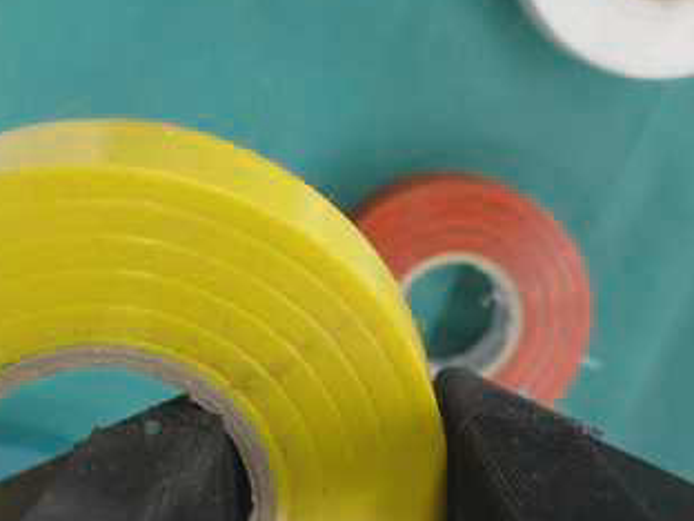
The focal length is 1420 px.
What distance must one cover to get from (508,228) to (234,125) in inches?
3.05

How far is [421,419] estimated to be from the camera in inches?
5.73

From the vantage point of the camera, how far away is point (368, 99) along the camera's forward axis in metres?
0.382

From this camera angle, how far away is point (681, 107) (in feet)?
1.295

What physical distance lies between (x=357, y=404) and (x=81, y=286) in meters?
0.030

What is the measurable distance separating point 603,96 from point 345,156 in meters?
0.072

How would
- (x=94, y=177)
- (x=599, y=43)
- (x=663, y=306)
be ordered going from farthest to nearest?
1. (x=663, y=306)
2. (x=599, y=43)
3. (x=94, y=177)

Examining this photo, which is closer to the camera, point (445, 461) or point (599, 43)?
point (445, 461)

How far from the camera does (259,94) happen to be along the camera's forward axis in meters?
0.378

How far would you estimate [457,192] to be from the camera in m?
0.371

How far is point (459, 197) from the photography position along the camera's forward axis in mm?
371

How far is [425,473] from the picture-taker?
14.8cm

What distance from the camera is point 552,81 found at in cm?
38.8

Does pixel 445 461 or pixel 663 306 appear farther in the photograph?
pixel 663 306

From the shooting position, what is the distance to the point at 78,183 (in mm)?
133

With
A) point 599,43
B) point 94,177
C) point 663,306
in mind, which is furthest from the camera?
point 663,306

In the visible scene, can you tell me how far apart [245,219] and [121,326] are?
1.7 cm

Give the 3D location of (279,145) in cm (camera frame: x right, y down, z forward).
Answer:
(-1.8, -3.1, 38.2)

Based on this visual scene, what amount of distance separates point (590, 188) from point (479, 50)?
5.0 centimetres

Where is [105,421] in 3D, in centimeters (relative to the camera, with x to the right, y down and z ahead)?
(-6.7, 4.5, 39.0)

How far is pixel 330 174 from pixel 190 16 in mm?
56

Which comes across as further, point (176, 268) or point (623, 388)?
point (623, 388)

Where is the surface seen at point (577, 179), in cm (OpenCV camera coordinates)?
(6.4, -2.2, 39.5)
